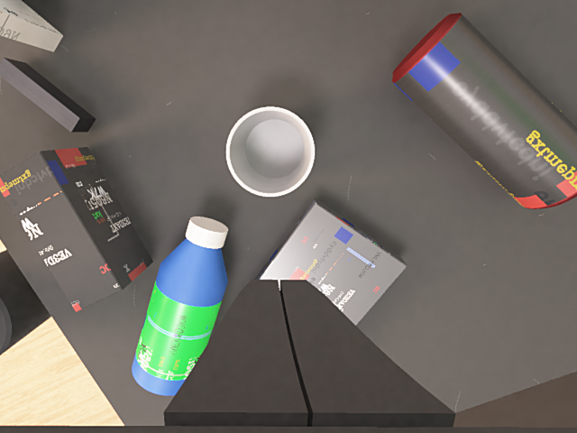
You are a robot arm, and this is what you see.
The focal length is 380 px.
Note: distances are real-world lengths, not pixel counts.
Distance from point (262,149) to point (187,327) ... 0.146 metres
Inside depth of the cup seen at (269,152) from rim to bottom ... 0.044 metres
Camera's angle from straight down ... 13 degrees
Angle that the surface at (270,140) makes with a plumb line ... 90 degrees
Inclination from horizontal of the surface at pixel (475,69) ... 6 degrees
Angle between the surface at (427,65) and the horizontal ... 28 degrees
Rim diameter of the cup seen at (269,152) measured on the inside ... 0.054 metres
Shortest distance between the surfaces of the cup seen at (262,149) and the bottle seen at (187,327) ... 0.041 metres
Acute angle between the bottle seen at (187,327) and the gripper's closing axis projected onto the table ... 73 degrees
